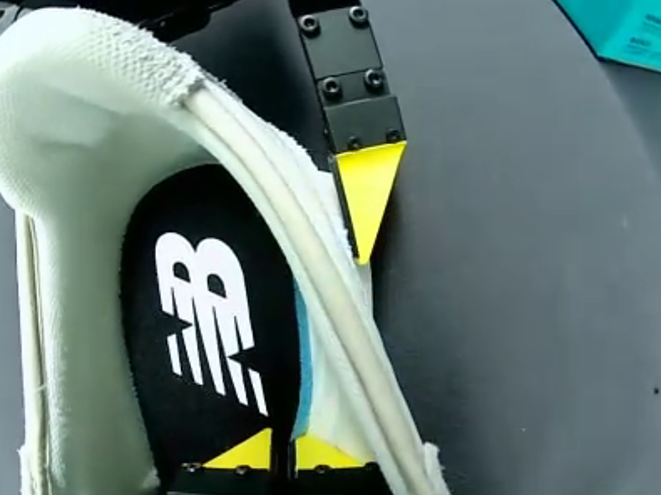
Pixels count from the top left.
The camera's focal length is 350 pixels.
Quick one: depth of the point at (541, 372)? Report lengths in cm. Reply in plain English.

11.4 centimetres, roughly.

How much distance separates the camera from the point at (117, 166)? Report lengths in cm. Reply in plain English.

The depth is 7.7 centimetres.

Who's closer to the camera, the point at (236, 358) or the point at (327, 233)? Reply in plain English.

I'd say the point at (327, 233).

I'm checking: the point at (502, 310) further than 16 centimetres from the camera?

No

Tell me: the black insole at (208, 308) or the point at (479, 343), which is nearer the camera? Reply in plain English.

The black insole at (208, 308) is closer to the camera.

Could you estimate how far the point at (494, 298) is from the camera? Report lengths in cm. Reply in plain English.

The depth is 12.3 centimetres.

